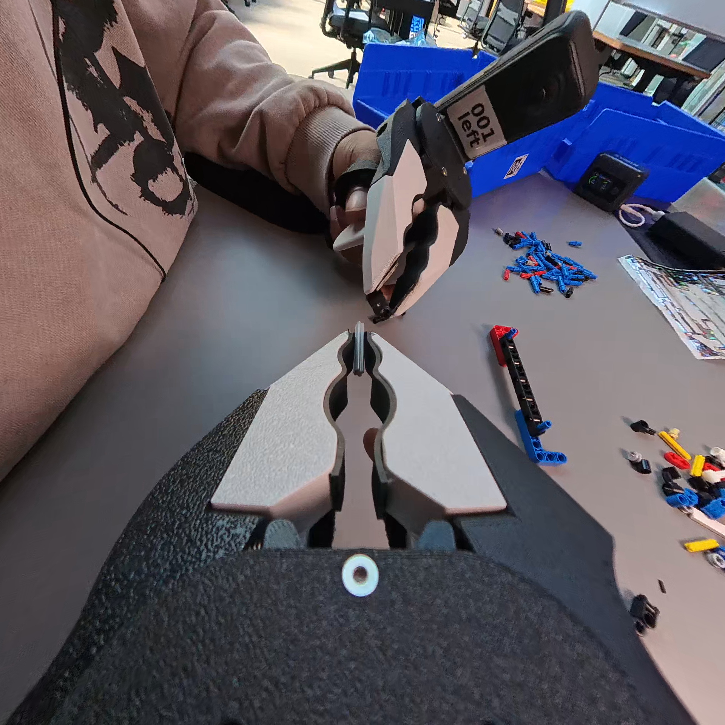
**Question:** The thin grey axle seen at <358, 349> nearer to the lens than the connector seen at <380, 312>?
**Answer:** Yes.

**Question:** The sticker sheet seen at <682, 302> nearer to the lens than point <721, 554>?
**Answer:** No.

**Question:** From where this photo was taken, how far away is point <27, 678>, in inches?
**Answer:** 4.4 in.

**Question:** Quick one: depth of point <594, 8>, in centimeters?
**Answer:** 264.8 cm.

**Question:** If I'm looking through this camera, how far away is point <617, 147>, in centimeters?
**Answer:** 48.2 cm.

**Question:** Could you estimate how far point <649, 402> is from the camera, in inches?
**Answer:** 10.3 in.

